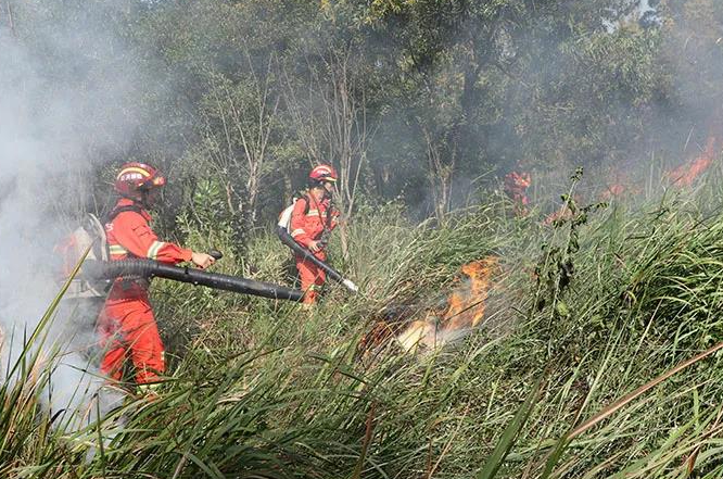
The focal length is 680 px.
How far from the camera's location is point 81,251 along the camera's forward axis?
366cm

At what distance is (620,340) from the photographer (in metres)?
3.00

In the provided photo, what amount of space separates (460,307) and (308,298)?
3.21 feet

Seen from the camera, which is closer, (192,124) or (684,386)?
(684,386)

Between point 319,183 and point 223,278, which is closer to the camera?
point 223,278

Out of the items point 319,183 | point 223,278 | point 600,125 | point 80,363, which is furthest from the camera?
point 600,125

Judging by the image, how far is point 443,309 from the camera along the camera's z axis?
4032 millimetres

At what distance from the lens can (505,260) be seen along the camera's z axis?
4.35 m

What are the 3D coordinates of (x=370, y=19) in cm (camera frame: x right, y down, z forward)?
(10, -252, 781)

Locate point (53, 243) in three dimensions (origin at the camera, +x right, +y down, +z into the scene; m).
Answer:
(-1.83, 0.03, 4.04)

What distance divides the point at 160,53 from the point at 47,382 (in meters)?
7.45

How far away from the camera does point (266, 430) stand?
216 centimetres

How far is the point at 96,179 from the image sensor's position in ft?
27.0

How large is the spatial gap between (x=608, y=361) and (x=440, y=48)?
611 cm

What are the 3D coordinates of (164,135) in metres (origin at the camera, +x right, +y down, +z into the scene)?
(-2.82, -1.49, 9.74)

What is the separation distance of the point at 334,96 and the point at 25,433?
629 cm

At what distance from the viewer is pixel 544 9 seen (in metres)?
7.88

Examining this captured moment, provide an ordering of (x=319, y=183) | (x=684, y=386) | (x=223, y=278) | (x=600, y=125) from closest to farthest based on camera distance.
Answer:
1. (x=684, y=386)
2. (x=223, y=278)
3. (x=319, y=183)
4. (x=600, y=125)

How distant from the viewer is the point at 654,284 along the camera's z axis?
124 inches

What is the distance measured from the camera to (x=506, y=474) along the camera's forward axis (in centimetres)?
218

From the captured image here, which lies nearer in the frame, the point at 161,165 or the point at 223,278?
the point at 223,278

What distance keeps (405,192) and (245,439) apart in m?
7.61

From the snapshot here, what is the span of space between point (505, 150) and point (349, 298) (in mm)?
5538
